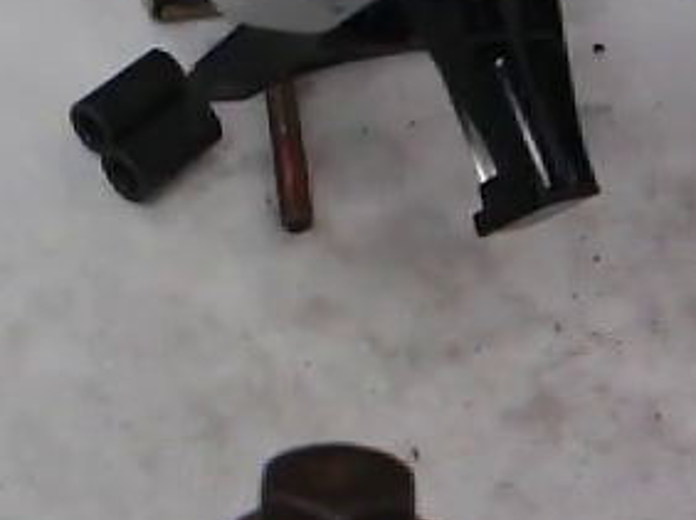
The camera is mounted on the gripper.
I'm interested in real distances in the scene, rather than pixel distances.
distance from the point at 114,442 to the point at 566,198 is roughly 139 mm
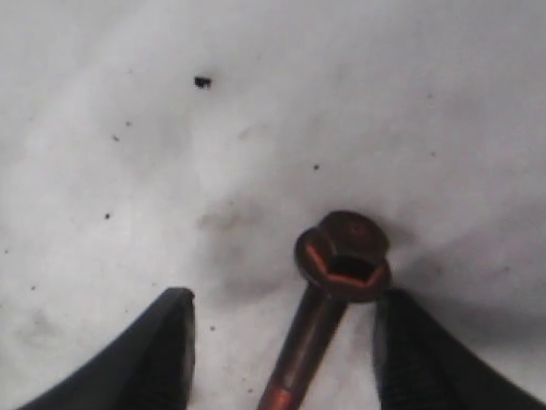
distance from the white counter located at 427,106 to the copper bolt located at 319,321 is roughly 53 mm
